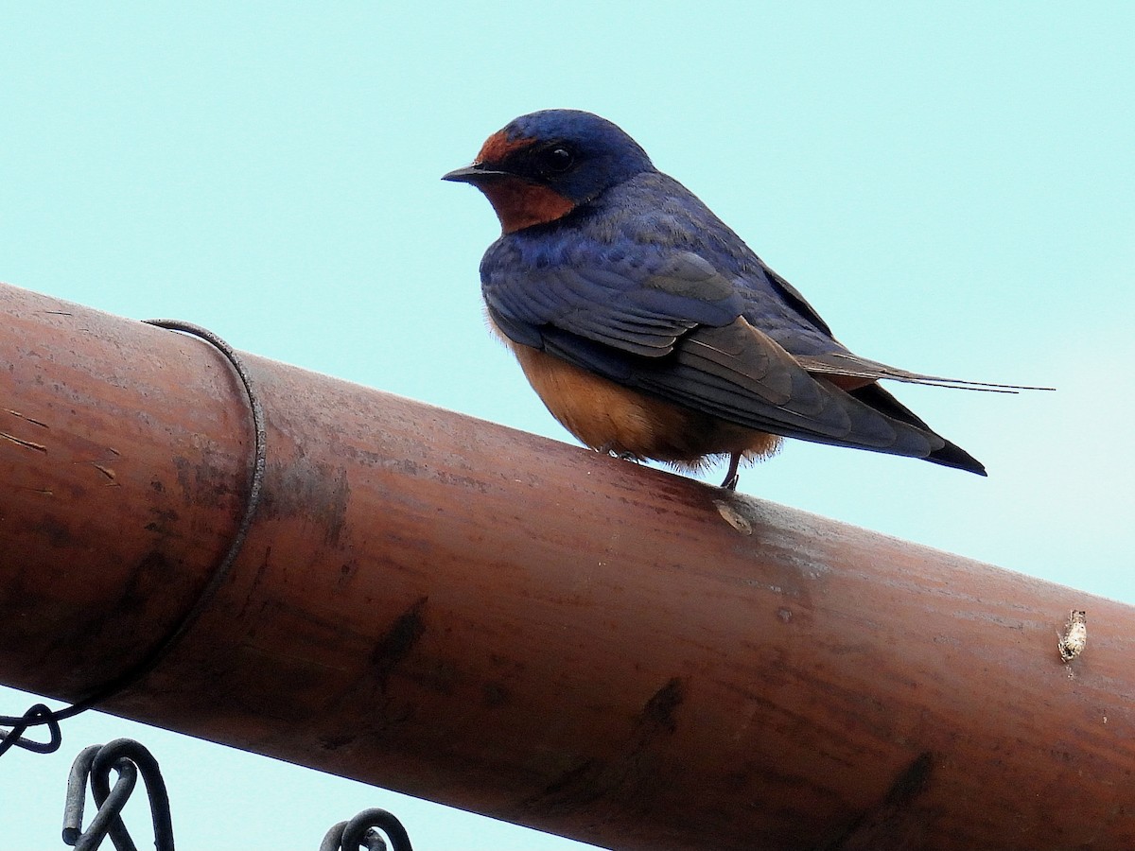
**Estimate the distance that separates point (848, 573) and the barn swallow at (665, 313).
A) 35 mm B) 89 mm C) 22 mm D) 56 mm**
B) 89 mm

**Where along the depth axis is the barn swallow at (665, 313), counting from the camera?
A) 424 mm B) 897 mm C) 1898 mm D) 4018 mm**
A) 424 mm

**For my depth test, please say which of point (852, 374) and point (848, 573) is the farther object.
A) point (848, 573) B) point (852, 374)**
B) point (852, 374)

